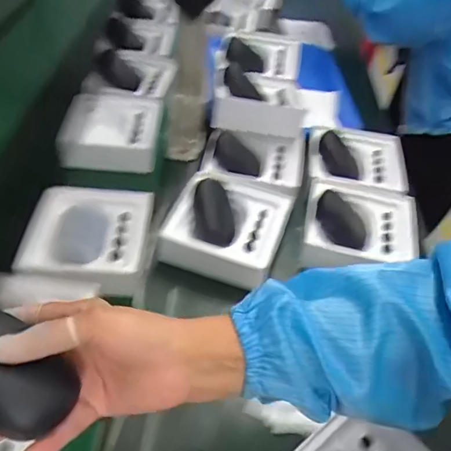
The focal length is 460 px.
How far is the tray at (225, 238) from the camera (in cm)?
60.4
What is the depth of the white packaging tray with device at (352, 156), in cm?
71.6
